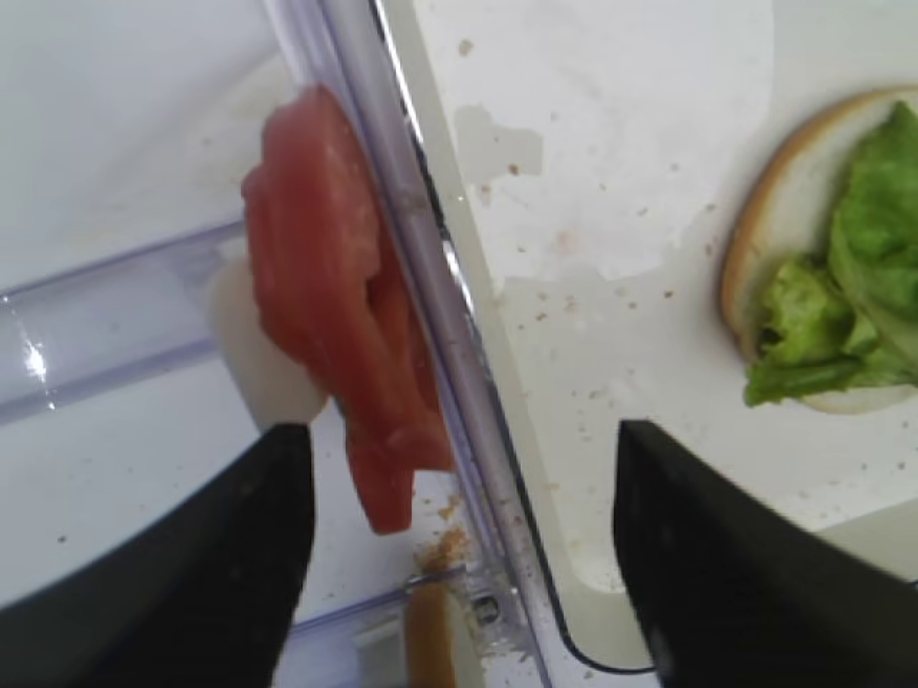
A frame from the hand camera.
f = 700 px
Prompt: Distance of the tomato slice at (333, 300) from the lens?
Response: 0.130 m

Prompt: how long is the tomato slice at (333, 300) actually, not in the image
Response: 0.095 m

